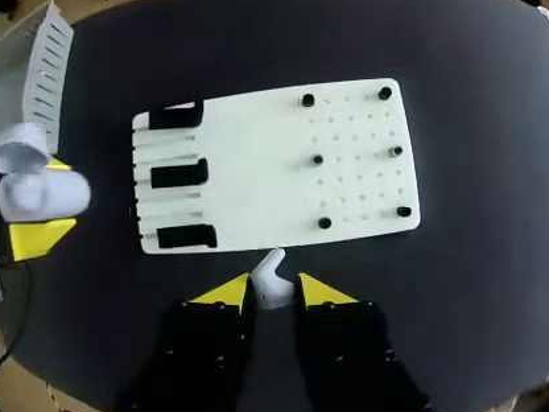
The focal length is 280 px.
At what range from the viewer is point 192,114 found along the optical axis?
249mm

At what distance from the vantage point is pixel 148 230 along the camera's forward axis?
28.6 centimetres

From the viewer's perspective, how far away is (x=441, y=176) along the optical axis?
10.18 inches

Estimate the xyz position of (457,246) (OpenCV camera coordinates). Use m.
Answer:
(0.200, 0.050, 0.259)

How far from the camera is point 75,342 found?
12.48 inches

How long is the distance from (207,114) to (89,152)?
0.577 ft

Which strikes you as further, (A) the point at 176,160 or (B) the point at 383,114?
(A) the point at 176,160

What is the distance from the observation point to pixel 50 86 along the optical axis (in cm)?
27.5

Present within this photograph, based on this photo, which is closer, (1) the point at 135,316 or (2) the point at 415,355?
(2) the point at 415,355

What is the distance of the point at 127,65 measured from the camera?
0.291 m

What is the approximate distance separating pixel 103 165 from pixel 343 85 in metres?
0.296

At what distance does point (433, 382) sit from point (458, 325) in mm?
88

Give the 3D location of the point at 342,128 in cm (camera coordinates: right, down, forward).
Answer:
(6.7, -7.5, 26.2)

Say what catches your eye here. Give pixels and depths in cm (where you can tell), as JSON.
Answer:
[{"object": "small white earbud", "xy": [269, 270]}, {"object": "white board", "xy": [275, 122], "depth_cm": 26.8}]

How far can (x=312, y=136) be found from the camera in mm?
265

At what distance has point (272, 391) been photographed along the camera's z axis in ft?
0.942

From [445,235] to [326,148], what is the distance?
161 mm
